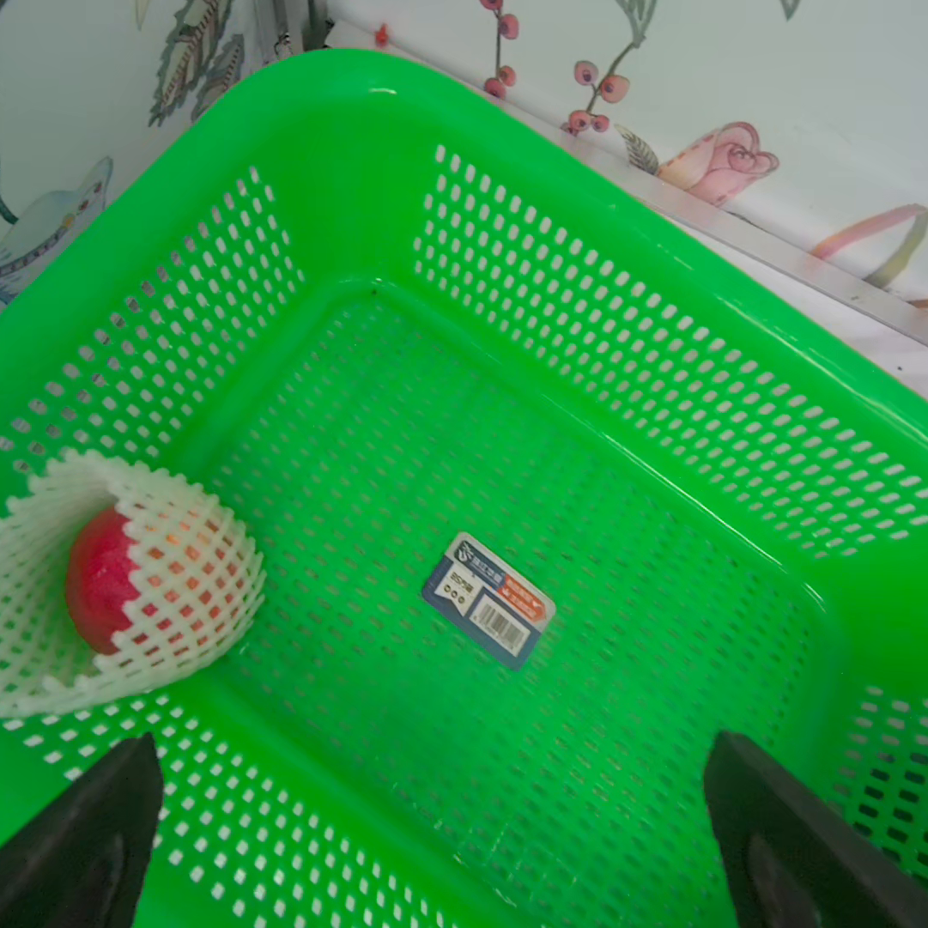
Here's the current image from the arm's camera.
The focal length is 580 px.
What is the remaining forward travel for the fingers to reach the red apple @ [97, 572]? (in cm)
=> 8.9cm
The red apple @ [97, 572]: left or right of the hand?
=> Left
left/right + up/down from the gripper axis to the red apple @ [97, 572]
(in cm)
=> 11.1cm left / 3.3cm down
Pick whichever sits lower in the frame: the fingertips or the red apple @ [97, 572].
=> The fingertips
